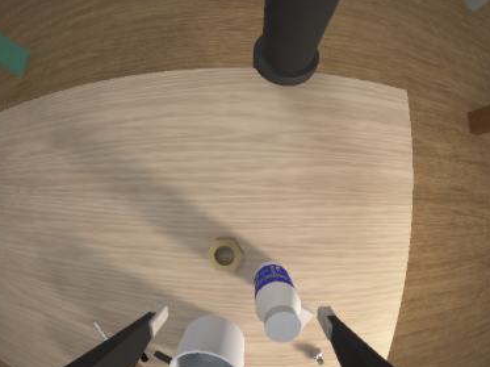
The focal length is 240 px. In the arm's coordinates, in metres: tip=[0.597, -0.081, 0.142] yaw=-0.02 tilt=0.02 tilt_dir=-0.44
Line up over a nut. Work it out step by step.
Nut: pixel (221, 262)
Going straight down, the gripper lands at: (246, 258)
Error right in the picture: about -0.031 m
Error up in the picture: about -0.003 m
Picture right, in the arm's axes = (cos(yaw), sin(yaw)) = (cos(-0.02), sin(-0.02)) = (1.000, -0.020)
Picture up, in the arm's axes = (-sin(yaw), cos(yaw)) = (0.020, 1.000)
Move = error right * picture right + error up * picture up = -0.031 * (1.000, -0.020) + (-0.003) * (0.020, 1.000) = (-0.031, -0.002) m
Target = tip + move = (0.597, -0.081) + (-0.031, -0.002) = (0.566, -0.083) m
Length of the move = sqrt((-0.031)^2 + (-0.002)^2) = 0.031 m
Lined up to begin with (within 0.02 m)? 0.031 >= 0.02, so no
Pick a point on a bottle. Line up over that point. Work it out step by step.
Bottle: pixel (277, 301)
Going straight down, the gripper lands at: (246, 258)
Error right in the picture: about 0.029 m
Error up in the picture: about -0.011 m
Picture right, in the arm's axes = (cos(yaw), sin(yaw)) = (cos(-0.02), sin(-0.02)) = (1.000, -0.020)
Picture up, in the arm's axes = (-sin(yaw), cos(yaw)) = (0.020, 1.000)
Move = error right * picture right + error up * picture up = 0.029 * (1.000, -0.020) + (-0.011) * (0.020, 1.000) = (0.029, -0.012) m
Target = tip + move = (0.597, -0.081) + (0.029, -0.012) = (0.626, -0.093) m
Length of the move = sqrt(0.029^2 + (-0.012)^2) = 0.031 m
Lined up to begin with (within 0.02 m)? 0.031 >= 0.02, so no
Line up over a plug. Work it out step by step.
Plug: pixel (163, 357)
Going straight down, the gripper lands at: (246, 258)
Error right in the picture: about -0.130 m
Error up in the picture: about -0.162 m
Picture right, in the arm's axes = (cos(yaw), sin(yaw)) = (cos(-0.02), sin(-0.02)) = (1.000, -0.020)
Picture up, in the arm's axes = (-sin(yaw), cos(yaw)) = (0.020, 1.000)
Move = error right * picture right + error up * picture up = -0.130 * (1.000, -0.020) + (-0.162) * (0.020, 1.000) = (-0.133, -0.159) m
Target = tip + move = (0.597, -0.081) + (-0.133, -0.159) = (0.464, -0.240) m
Length of the move = sqrt((-0.133)^2 + (-0.159)^2) = 0.207 m
Lined up to begin with (within 0.02 m)? 0.207 >= 0.02, so no
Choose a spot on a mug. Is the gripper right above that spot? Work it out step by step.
Mug: pixel (212, 341)
Going straight down, the gripper lands at: (246, 258)
Error right in the picture: about -0.039 m
Error up in the picture: about -0.084 m
Picture right, in the arm's axes = (cos(yaw), sin(yaw)) = (cos(-0.02), sin(-0.02)) = (1.000, -0.020)
Picture up, in the arm's axes = (-sin(yaw), cos(yaw)) = (0.020, 1.000)
Move = error right * picture right + error up * picture up = -0.039 * (1.000, -0.020) + (-0.084) * (0.020, 1.000) = (-0.041, -0.083) m
Target = tip + move = (0.597, -0.081) + (-0.041, -0.083) = (0.556, -0.164) m
Length of the move = sqrt((-0.041)^2 + (-0.083)^2) = 0.093 m
Lined up (within 0.02 m)? 0.093 >= 0.02, so no
